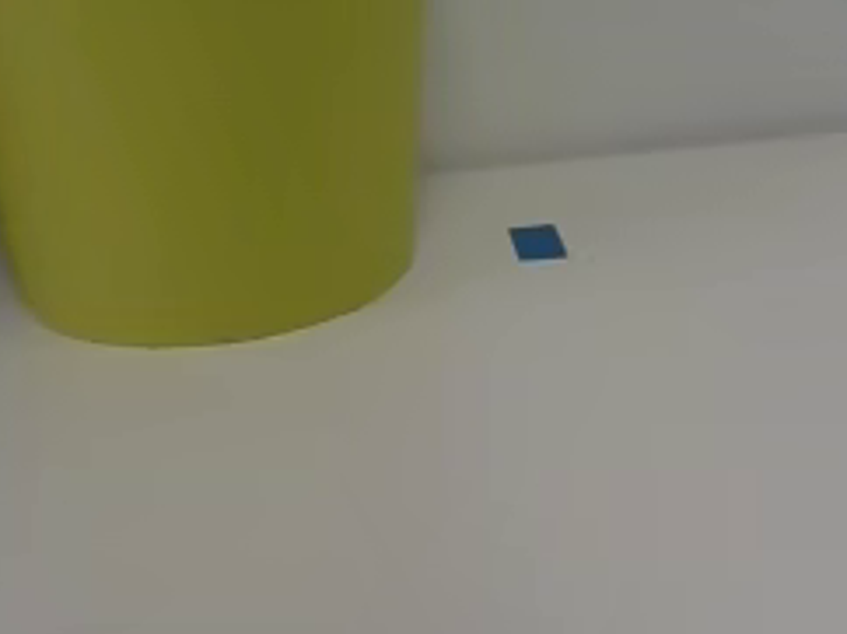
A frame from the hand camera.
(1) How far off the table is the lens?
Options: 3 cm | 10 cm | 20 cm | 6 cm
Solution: 20 cm
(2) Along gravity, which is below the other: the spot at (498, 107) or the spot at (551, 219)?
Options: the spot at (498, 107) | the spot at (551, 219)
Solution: the spot at (551, 219)
